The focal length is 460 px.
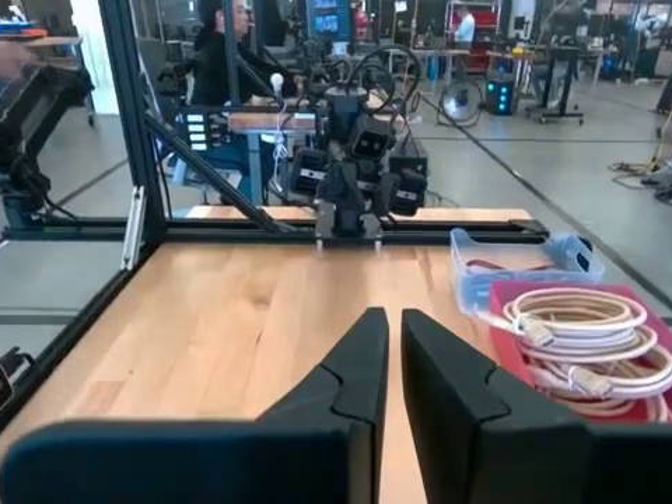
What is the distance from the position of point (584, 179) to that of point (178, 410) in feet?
14.242

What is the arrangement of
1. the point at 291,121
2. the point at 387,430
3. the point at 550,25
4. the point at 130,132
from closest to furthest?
the point at 387,430
the point at 130,132
the point at 291,121
the point at 550,25

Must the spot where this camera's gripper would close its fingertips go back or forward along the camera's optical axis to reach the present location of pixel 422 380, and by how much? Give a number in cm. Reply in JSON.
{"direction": "back", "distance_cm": 2.2}

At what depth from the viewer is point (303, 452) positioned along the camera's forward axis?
0.034 m

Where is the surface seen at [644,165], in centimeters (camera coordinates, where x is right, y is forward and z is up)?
(294.0, 417.5, 82.0)

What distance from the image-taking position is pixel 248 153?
2.242 m

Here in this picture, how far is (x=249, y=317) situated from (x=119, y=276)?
258 mm

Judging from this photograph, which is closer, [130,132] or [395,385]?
[395,385]

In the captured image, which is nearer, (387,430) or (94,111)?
(387,430)

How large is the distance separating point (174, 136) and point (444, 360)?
792 millimetres

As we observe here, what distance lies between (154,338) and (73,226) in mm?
432

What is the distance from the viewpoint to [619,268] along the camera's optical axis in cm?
256.8

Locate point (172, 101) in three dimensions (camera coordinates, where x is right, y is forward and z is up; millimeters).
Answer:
(-757, 2135, 699)

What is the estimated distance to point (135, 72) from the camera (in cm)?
73.6

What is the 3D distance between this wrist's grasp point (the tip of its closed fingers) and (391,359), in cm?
47.0

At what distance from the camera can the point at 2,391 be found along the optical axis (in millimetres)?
483

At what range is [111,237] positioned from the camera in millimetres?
862

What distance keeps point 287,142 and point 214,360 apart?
1.706 meters

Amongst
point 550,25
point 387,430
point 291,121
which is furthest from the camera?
point 550,25

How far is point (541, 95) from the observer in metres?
5.469

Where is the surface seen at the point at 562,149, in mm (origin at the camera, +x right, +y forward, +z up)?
(2506, 4914, 1140)

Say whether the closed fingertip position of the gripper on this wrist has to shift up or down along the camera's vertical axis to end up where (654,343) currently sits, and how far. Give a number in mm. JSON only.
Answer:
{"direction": "down", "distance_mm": 77}

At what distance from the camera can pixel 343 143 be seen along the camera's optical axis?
66.6cm

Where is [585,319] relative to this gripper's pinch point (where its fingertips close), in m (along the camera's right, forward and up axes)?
(0.285, 0.422, -0.063)

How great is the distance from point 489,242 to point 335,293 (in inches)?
13.22

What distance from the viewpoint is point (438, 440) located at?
0.077 metres

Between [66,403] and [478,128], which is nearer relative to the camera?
[66,403]
